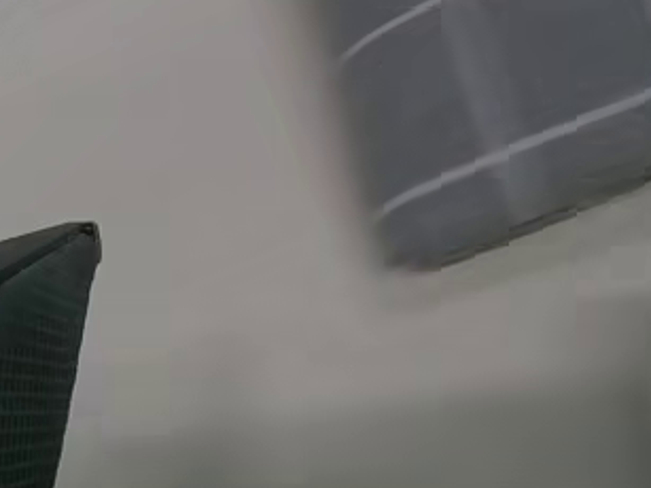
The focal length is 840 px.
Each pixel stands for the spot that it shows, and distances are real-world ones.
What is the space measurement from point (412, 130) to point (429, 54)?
0.017m

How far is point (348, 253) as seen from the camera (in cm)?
16.4

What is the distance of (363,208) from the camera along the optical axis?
0.553 ft

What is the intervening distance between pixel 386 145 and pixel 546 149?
0.033 metres

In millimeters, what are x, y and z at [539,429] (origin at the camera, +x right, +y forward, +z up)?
(31, 124, -27)

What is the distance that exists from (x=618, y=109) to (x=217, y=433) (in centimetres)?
9.0

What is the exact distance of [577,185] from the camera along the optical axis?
5.79 inches

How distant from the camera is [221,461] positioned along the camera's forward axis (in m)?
0.140

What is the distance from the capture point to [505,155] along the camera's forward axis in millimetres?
155

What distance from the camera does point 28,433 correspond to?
0.081 m

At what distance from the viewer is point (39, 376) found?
0.084 metres

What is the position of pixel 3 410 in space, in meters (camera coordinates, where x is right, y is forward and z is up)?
(-0.028, 0.074, -0.015)

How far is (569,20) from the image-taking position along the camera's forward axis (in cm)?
16.1

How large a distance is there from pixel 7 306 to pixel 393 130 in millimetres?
107

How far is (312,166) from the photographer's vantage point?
0.181 meters

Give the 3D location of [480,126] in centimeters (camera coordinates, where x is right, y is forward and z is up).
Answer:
(2.9, 16.0, 2.3)

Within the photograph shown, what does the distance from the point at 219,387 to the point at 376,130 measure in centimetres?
6.1

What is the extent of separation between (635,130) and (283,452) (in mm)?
82
